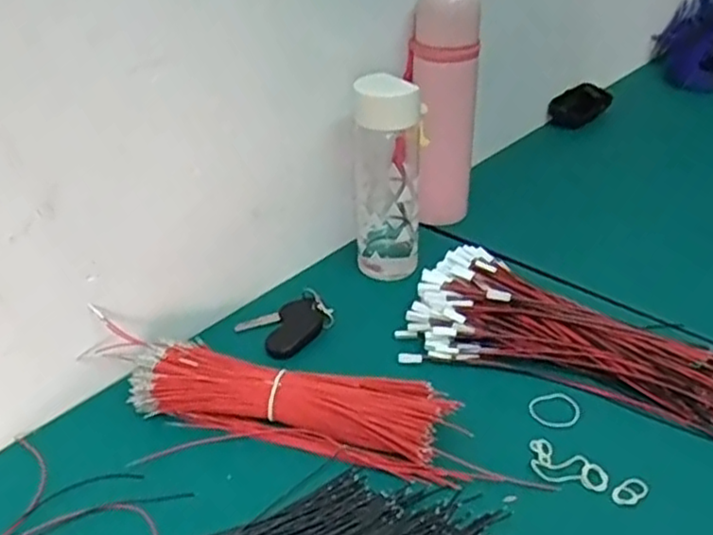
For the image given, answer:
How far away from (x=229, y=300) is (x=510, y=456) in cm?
28.3

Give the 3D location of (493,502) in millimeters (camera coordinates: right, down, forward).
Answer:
(90, 155, 459)

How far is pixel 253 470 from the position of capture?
1.602 ft

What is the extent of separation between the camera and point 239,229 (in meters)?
0.620

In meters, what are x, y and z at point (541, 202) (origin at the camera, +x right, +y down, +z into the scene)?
(0.251, -0.088, 0.947)

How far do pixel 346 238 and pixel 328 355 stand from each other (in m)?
0.127

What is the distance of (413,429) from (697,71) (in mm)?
927

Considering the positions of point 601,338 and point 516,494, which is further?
point 601,338

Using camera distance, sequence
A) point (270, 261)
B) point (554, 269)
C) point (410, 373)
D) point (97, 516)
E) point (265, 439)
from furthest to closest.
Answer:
point (554, 269) → point (270, 261) → point (410, 373) → point (265, 439) → point (97, 516)

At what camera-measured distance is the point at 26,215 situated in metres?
0.453

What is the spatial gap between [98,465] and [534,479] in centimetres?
30.4

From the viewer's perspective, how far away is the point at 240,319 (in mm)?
629

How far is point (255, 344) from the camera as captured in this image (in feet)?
1.975

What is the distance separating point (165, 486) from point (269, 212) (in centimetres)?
25.6

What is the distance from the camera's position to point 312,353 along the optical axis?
608 mm

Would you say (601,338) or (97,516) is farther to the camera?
(601,338)

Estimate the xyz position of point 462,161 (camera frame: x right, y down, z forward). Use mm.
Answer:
(112, -112, 736)

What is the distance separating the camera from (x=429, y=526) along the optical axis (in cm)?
44.0

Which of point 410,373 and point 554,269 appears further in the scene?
point 554,269

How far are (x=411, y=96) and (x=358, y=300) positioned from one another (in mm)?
185

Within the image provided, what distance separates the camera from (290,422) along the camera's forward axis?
1.670ft

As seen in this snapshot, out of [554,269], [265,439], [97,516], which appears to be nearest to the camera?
[97,516]

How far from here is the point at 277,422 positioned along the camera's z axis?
512 mm
